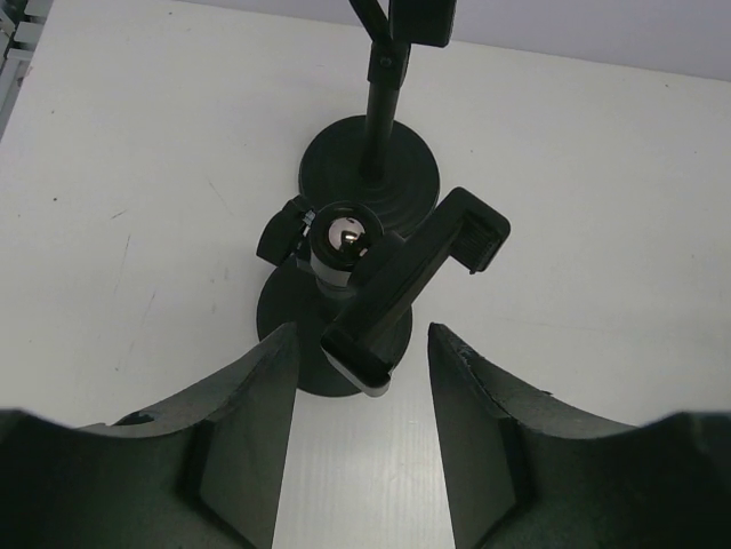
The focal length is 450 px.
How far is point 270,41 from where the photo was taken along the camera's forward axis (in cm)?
39.3

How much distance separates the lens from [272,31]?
396 mm

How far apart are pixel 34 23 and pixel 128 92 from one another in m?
0.13

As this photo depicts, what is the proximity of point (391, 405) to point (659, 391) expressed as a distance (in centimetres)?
20.4

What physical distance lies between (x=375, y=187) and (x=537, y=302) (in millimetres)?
154

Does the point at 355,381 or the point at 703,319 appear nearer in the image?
the point at 355,381

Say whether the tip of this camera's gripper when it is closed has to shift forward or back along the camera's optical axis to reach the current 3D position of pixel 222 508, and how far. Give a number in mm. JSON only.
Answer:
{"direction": "back", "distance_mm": 77}

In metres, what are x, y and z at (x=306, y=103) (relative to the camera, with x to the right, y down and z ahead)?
(-0.052, -0.151, 0.379)

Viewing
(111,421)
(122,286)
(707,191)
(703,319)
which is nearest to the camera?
(111,421)

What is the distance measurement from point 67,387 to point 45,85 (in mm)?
250

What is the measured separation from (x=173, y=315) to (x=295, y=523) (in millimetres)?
167

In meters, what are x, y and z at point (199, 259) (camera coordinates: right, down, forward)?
(-0.127, -0.017, 0.337)

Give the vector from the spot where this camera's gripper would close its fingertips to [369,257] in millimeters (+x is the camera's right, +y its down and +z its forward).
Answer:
(2, -25, 6)

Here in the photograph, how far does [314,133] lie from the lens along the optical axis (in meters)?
0.37

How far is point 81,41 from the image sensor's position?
14.98 inches

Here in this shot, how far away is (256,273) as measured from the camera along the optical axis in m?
0.34

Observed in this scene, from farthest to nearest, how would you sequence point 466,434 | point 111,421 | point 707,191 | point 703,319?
point 707,191 > point 703,319 > point 111,421 > point 466,434

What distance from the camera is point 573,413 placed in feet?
0.25

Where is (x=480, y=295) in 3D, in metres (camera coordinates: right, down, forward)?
(0.086, 0.011, 0.345)

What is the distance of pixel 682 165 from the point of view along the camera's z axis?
15.32 inches

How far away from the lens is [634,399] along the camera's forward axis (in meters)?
0.33

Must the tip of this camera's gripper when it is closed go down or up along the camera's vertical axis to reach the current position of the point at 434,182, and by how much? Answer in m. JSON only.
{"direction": "up", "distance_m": 0.096}

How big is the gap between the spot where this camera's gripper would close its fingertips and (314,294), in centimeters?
17.1

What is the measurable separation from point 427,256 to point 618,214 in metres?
0.30

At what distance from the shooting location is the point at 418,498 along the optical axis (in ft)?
1.00

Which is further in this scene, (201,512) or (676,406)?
(676,406)

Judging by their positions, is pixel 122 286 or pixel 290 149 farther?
pixel 290 149
